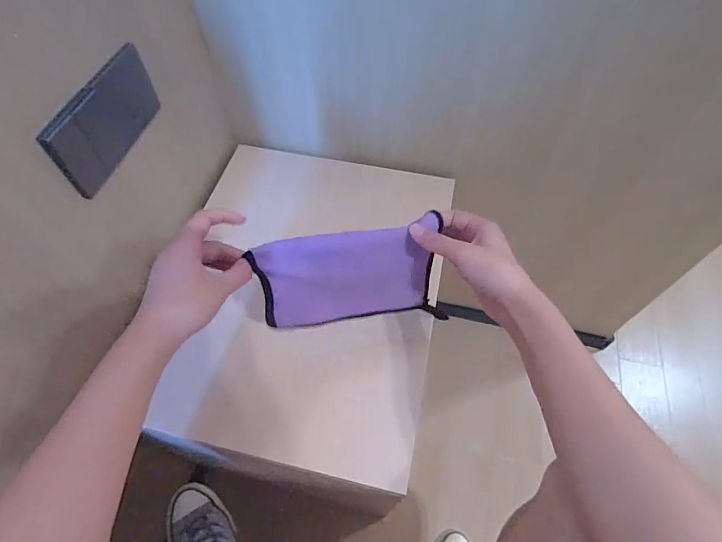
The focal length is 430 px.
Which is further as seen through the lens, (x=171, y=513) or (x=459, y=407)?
(x=459, y=407)

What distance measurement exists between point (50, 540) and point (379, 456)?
349 millimetres

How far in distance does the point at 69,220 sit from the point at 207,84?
296mm

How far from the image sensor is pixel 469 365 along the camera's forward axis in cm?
104.8

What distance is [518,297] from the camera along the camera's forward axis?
0.362 m

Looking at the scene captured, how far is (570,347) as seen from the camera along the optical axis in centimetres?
33.2

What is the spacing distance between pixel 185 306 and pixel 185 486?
48.9 centimetres

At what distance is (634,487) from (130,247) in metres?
0.584

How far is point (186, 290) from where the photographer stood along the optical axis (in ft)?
1.142

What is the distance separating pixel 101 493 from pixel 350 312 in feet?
0.941

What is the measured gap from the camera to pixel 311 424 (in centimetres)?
54.7

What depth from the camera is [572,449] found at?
1.003 feet

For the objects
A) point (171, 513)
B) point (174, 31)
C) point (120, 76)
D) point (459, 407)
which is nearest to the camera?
point (120, 76)

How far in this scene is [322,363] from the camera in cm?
58.2

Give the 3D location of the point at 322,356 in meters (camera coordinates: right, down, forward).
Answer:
(-0.052, 0.117, 0.586)

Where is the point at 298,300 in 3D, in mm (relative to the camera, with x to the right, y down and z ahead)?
(-67, 32, 464)

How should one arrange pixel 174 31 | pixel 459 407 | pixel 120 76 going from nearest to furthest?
1. pixel 120 76
2. pixel 174 31
3. pixel 459 407

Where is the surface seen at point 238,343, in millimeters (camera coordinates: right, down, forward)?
(-164, 97, 572)

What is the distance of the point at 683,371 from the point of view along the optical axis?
1090 millimetres

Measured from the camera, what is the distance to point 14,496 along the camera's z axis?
23.7cm

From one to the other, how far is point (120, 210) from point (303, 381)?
1.044ft

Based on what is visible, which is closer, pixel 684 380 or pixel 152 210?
pixel 152 210

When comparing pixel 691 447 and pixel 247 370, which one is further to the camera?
pixel 691 447
